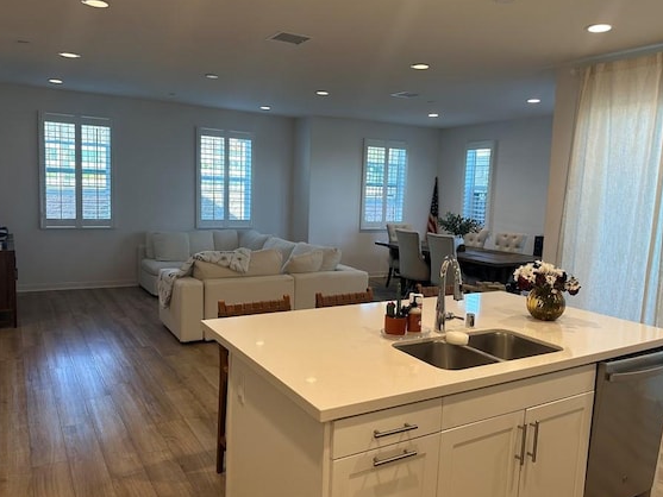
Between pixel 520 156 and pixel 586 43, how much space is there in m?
4.23

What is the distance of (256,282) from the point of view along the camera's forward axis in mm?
5372

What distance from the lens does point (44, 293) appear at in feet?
23.5

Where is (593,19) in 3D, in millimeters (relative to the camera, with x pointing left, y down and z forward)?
(-1689, -1478, 3386)

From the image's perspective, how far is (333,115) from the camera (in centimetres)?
838

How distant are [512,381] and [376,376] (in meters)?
0.56

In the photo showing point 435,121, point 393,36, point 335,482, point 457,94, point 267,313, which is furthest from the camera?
point 435,121

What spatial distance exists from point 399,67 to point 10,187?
5.35m

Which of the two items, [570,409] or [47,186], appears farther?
[47,186]

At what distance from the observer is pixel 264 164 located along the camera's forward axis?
875 centimetres

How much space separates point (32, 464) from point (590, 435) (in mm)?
2881

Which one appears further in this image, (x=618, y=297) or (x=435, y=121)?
(x=435, y=121)

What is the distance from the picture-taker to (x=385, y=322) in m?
2.43

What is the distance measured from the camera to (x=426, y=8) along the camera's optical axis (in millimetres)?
3289

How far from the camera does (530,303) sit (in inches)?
111

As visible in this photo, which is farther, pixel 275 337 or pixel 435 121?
pixel 435 121

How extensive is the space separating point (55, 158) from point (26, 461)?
17.2 ft

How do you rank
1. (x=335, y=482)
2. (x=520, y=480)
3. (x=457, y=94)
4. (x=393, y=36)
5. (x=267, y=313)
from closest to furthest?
(x=335, y=482), (x=520, y=480), (x=267, y=313), (x=393, y=36), (x=457, y=94)

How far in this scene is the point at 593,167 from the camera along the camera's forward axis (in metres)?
4.35

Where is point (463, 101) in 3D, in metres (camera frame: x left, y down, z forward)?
(-1.67, -1.86, 6.65)

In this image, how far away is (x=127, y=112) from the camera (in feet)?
24.7

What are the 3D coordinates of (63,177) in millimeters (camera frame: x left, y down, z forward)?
(3661, -969, 7213)

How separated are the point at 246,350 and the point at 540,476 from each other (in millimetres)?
1328
